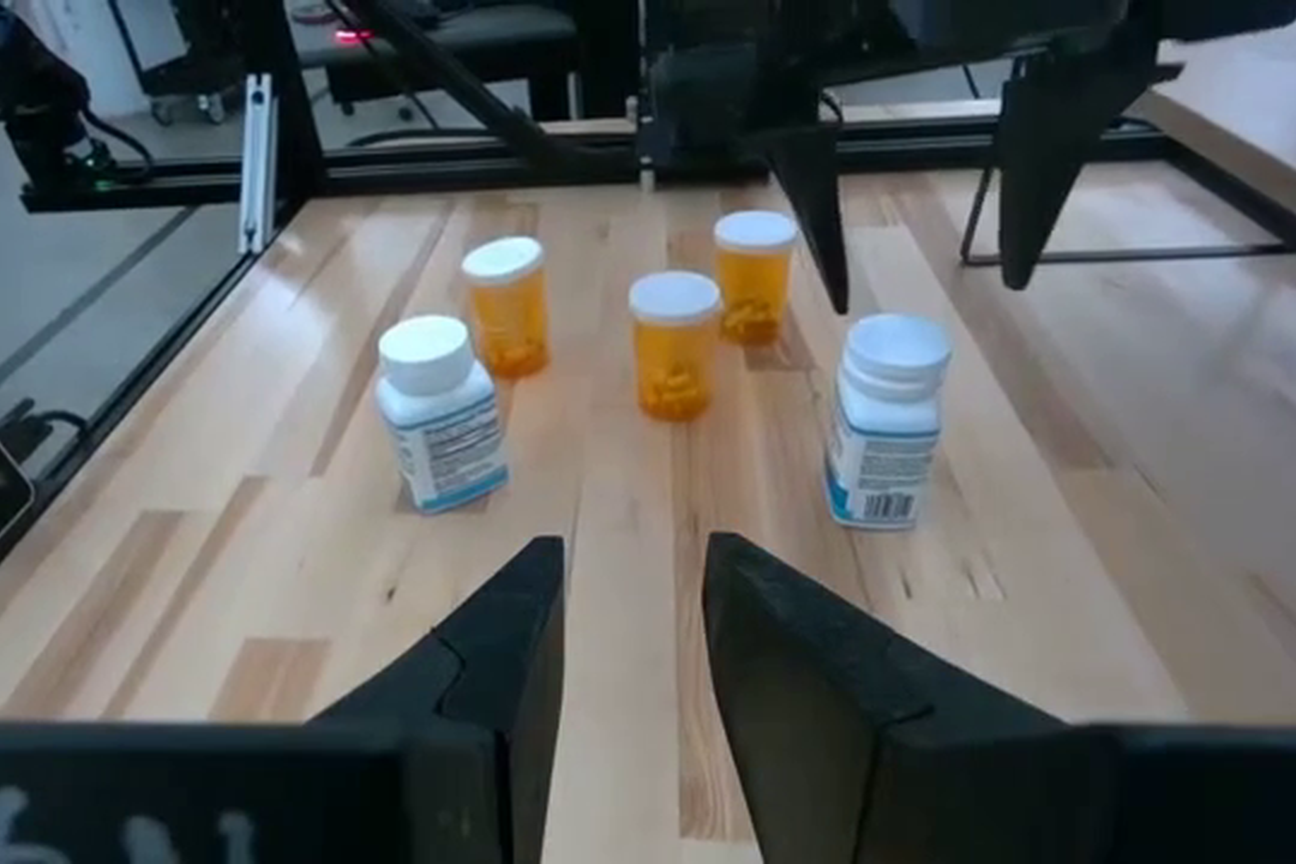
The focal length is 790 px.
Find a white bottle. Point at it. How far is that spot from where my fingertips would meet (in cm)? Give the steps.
Where the fingertips would meet: at (631, 574), depth ~ 10.9 cm
White bottle: at (438, 404), depth ~ 33.9 cm
Forward = object depth - fingertip depth = 33.9 - 10.9 = 23.0 cm
Right of the fingertips ~ -6.1 cm
Down from the fingertips ~ -3.4 cm
Total distance = sqrt(forward**2 + right**2 + down**2) = sqrt(23.0**2 + (-6.1)**2 + (-3.4)**2) = 24.0 cm
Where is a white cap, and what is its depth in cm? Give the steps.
Location: (678, 298)
Opposite edges: (630, 298), (721, 298)
Apparent size = 721 - 630 = 91 px
True size ~ 4.4 cm
Depth = focal length * true size / apparent size = 790 * 4.4 / 91 = 38.2 cm
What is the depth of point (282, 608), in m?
0.335
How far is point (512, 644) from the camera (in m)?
0.073
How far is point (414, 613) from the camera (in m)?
0.327
